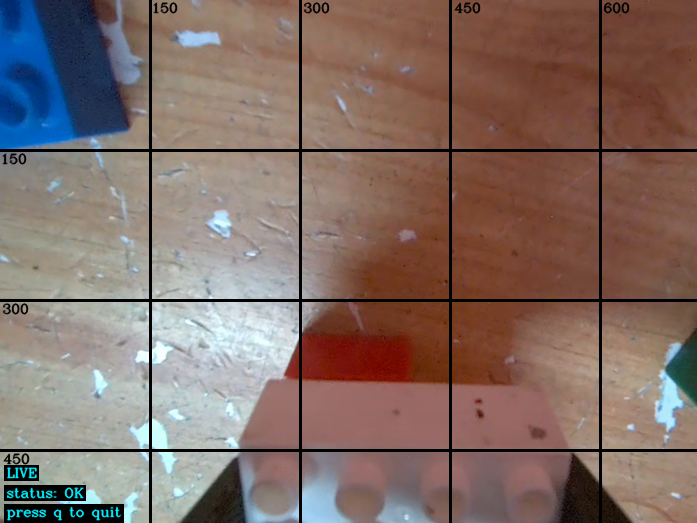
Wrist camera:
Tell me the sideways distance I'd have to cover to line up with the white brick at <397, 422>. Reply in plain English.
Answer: Around 0.1 inches left.
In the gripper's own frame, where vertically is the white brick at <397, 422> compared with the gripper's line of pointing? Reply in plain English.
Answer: Target offset 0.9 inches up.
